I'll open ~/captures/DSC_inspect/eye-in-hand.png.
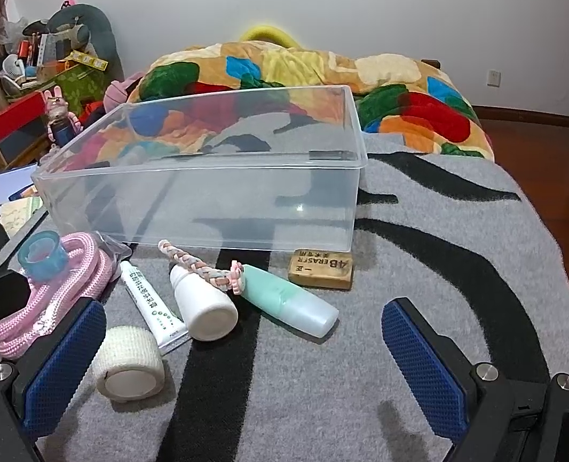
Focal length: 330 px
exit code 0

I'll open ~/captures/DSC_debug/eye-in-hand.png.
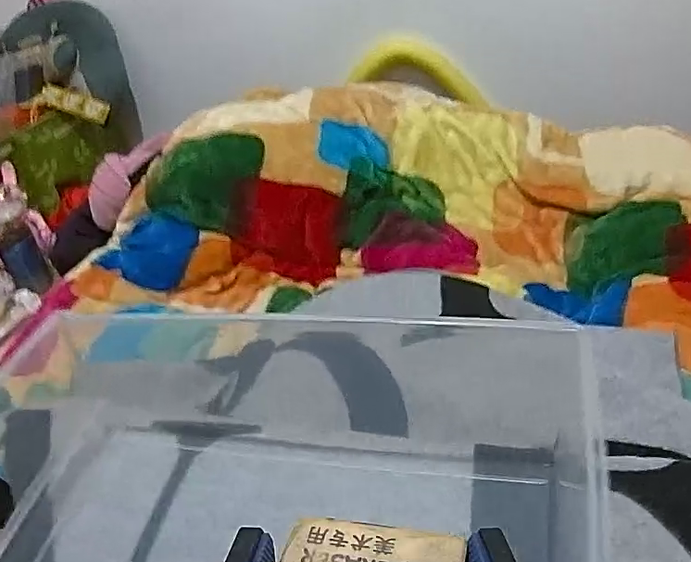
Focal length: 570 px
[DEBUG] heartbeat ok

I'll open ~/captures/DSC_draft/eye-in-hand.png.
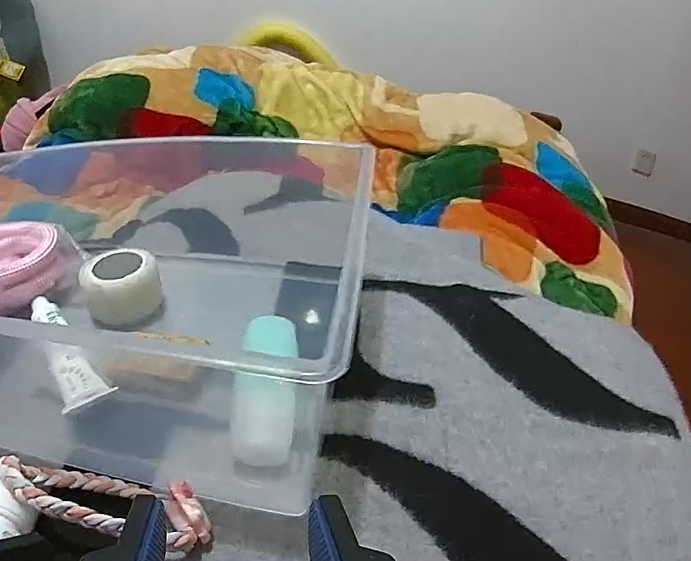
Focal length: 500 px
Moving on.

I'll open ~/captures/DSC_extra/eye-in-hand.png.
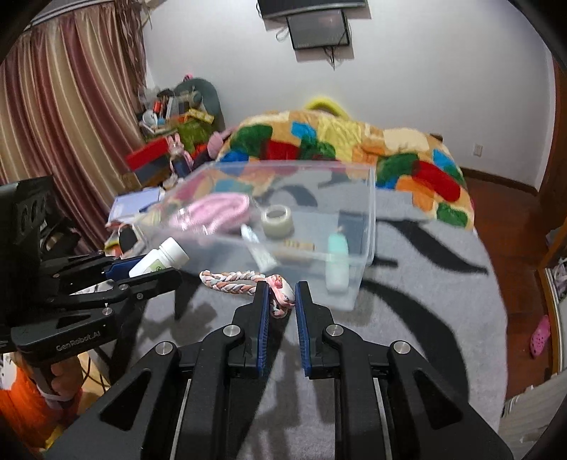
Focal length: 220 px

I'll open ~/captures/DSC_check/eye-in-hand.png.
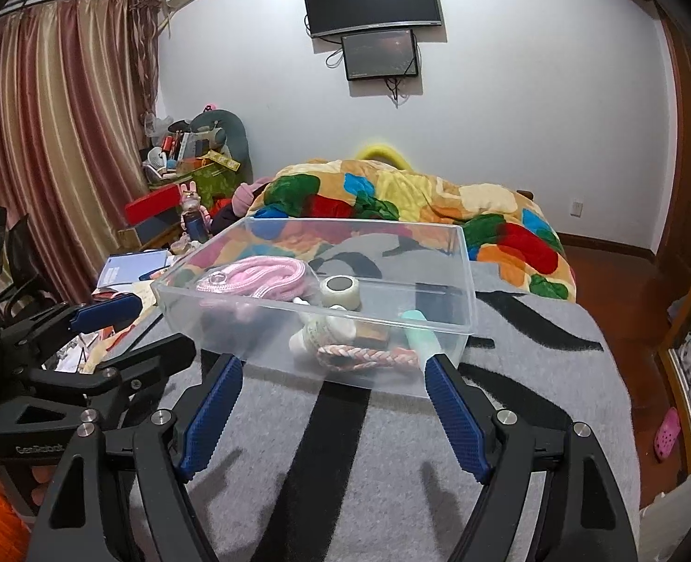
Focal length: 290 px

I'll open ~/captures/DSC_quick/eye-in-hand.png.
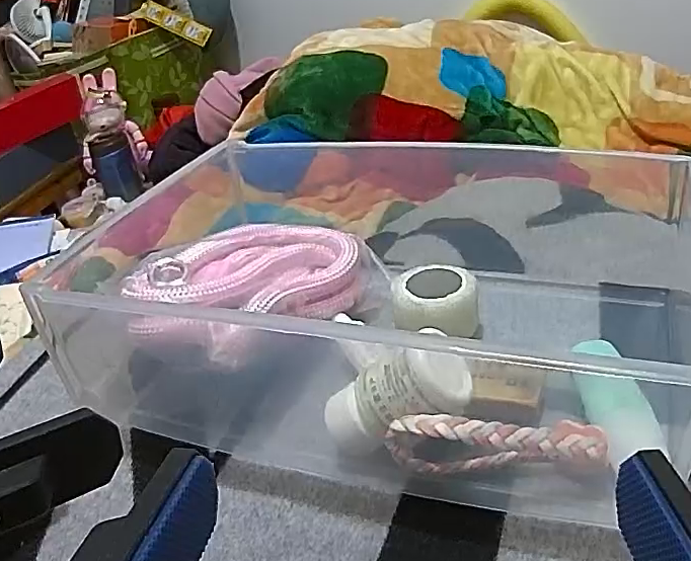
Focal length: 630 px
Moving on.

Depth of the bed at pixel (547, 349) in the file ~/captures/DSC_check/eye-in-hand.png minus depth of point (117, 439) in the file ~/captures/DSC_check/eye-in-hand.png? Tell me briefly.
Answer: The bed at pixel (547, 349) in the file ~/captures/DSC_check/eye-in-hand.png is 0.150 m farther back.
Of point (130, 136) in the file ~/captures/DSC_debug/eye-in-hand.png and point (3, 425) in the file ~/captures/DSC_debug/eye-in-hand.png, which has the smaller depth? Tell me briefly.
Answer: Point (3, 425) in the file ~/captures/DSC_debug/eye-in-hand.png is nearer the lens.
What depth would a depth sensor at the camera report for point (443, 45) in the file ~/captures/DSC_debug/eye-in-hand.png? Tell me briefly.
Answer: Close to 1.513 m.
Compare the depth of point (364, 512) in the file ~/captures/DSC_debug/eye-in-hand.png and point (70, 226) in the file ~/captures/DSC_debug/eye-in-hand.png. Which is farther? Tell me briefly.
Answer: Point (70, 226) in the file ~/captures/DSC_debug/eye-in-hand.png is deeper.
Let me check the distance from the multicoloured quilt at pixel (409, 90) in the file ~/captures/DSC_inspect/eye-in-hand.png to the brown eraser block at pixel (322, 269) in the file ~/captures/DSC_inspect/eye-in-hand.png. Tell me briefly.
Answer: 0.644 m or so.
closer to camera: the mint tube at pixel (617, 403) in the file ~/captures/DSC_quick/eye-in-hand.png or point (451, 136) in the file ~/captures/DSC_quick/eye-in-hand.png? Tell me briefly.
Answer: That would be the mint tube at pixel (617, 403) in the file ~/captures/DSC_quick/eye-in-hand.png.
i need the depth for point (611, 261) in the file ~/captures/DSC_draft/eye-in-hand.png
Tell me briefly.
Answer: Point (611, 261) in the file ~/captures/DSC_draft/eye-in-hand.png sits about 0.526 m away.
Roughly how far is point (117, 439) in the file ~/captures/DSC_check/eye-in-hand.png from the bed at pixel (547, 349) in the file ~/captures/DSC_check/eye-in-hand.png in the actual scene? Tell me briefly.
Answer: Just about 0.297 m.
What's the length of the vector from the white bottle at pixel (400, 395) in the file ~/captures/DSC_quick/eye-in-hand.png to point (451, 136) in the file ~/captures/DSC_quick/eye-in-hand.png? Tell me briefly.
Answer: They're about 0.620 m apart.
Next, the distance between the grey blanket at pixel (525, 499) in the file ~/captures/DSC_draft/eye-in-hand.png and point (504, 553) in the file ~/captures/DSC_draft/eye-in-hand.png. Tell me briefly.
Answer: Just about 0.025 m.
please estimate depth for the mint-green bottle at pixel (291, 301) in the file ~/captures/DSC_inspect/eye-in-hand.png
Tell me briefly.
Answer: Looks like 0.183 m.
